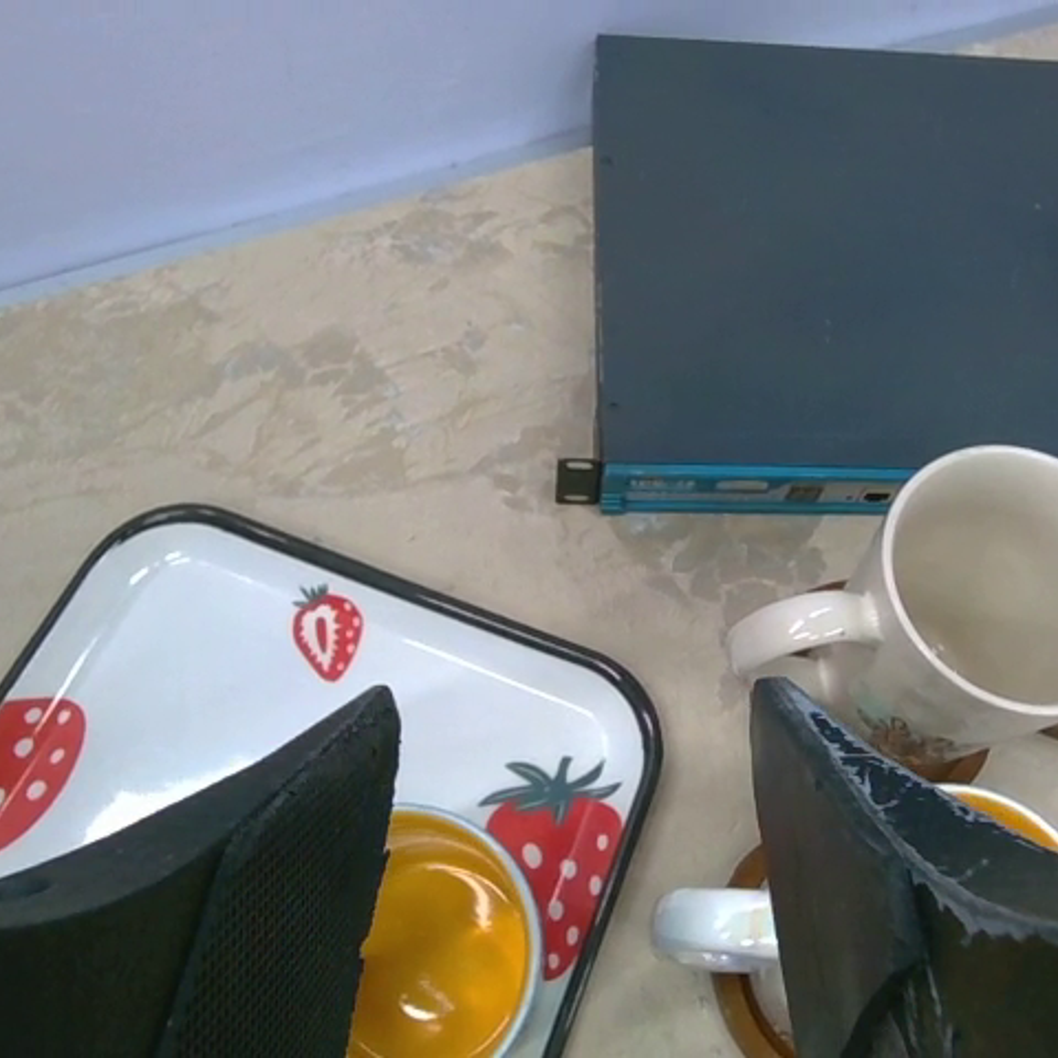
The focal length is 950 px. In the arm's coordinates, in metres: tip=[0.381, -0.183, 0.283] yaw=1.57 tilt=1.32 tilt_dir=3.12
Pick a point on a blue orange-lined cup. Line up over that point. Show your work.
Blue orange-lined cup: at (444, 948)
Spot straight below the gripper: (558, 905)
Error right in the picture ≈ -0.034 m
Error up in the picture ≈ -0.024 m
Picture right, in the arm's axes = (cos(yaw), sin(yaw)) = (cos(1.57), sin(1.57)) = (0.001, 1.000)
Picture up, in the arm's axes = (-sin(yaw), cos(yaw)) = (-1.000, 0.001)
Move = error right · picture right + error up · picture up = -0.034 · (0.001, 1.000) + (-0.024) · (-1.000, 0.001) = (0.024, -0.034) m
Target = tip + move = (0.381, -0.183) + (0.024, -0.034) = (0.405, -0.217) m
Distance to move = √(0.024² + (-0.034)²) = 0.042 m
Lined up already (within 0.02 m)? 0.042 ≥ 0.02, so no
